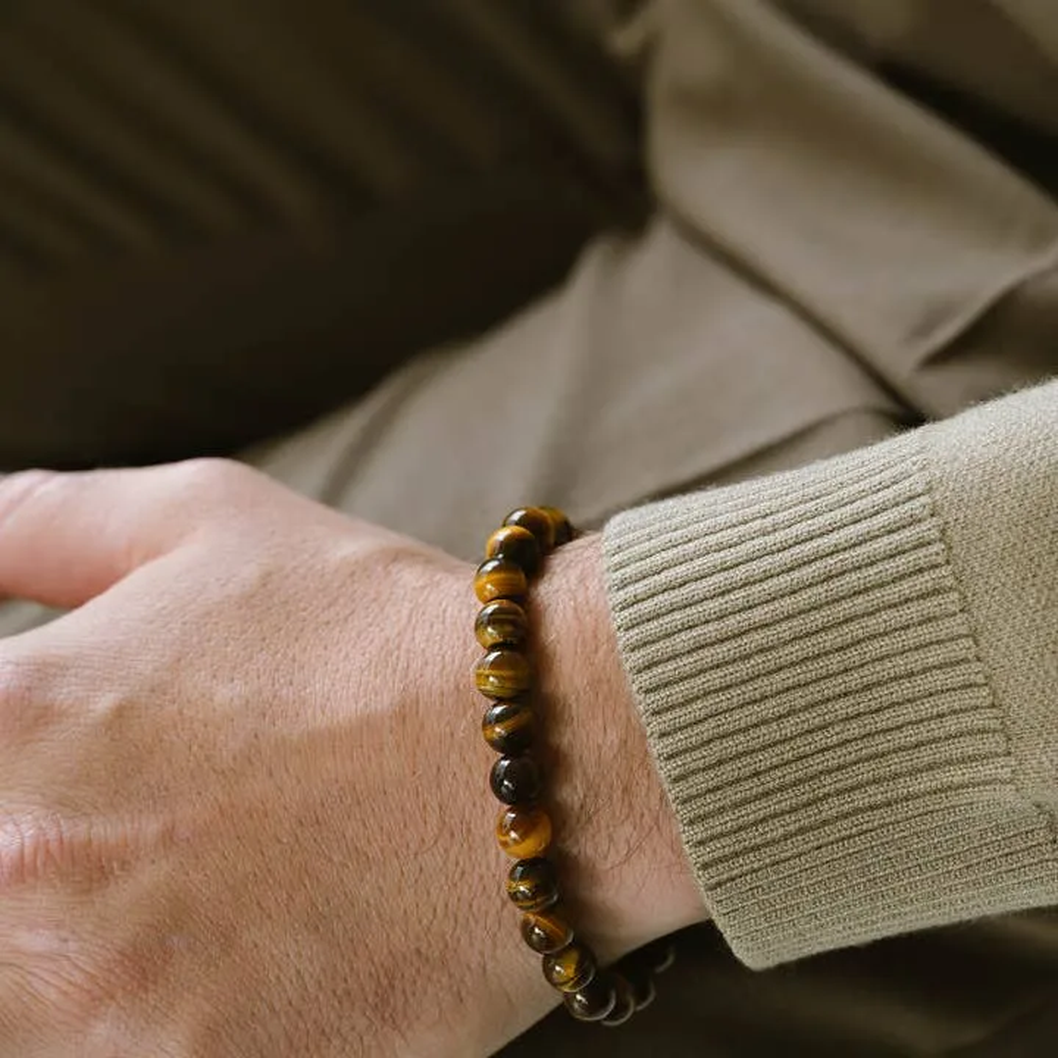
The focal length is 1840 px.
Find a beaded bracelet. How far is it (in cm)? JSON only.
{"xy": [523, 776], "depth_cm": 27.0}
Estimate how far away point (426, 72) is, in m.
0.372
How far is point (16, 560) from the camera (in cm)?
32.2
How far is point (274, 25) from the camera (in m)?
0.359
